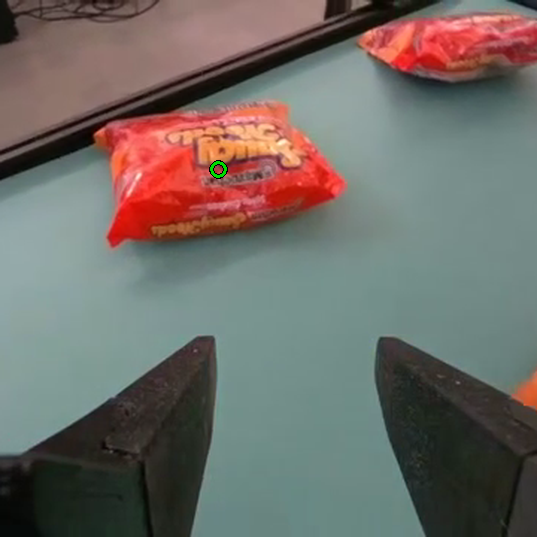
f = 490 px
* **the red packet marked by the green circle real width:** 13.8 cm
